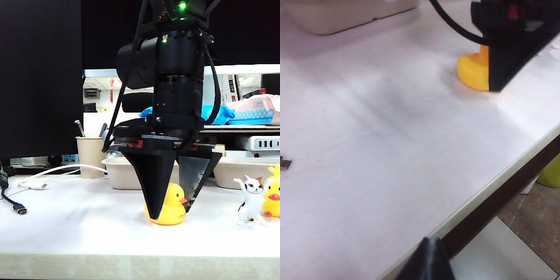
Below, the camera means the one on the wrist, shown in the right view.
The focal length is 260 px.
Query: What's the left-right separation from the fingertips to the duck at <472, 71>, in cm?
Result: 2 cm right, roughly.
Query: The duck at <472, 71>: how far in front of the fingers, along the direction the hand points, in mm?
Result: Looks like 179 mm.
